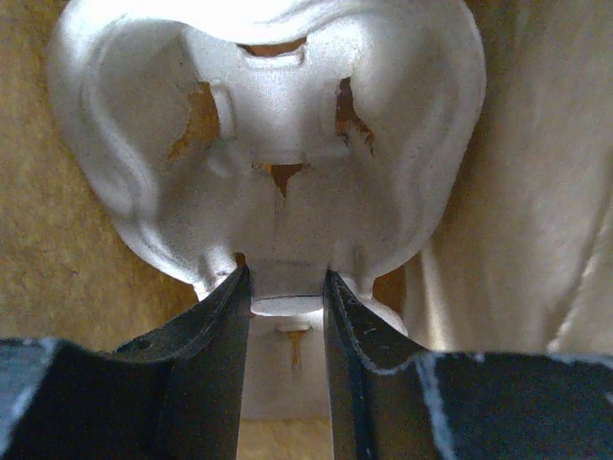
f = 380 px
Q1. If you stretched a string from the spot at pixel x=248, y=288 straight to the spot at pixel x=229, y=137, how long would it be? In millimetres, please. No need to be exact. Leave out the unit.
A1. 55

Q2. Is distance camera to the spot at pixel x=215, y=262 smaller than 100 millimeters? Write 1 for yes and 0 for no.
A2. 0

Q3. what depth is the spot at pixel x=215, y=343 at
In millimetres, please. No need to be exact. Leave out the unit.
A3. 76

Q4. In this picture, how far from the camera is the spot at pixel x=421, y=80? In millimetres, please. No need to be exact. Leave out the unit.
A4. 104

Q5. Distance from the spot at pixel x=215, y=343 to the spot at pixel x=259, y=240? In millimetres, please. No need to be exact. Leave out the unit.
A5. 63

Q6. Give the 3D distance separating the spot at pixel x=215, y=262 and the spot at pixel x=421, y=80. In millimetres, please. No need to be exact. Leave out the unit.
A6. 90

